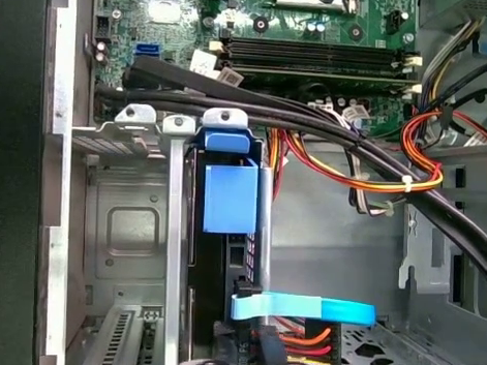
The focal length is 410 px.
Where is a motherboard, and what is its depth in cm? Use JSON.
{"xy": [305, 9], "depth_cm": 30.8}
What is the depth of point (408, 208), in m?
0.27
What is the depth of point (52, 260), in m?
0.14
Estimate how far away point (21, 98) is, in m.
0.13
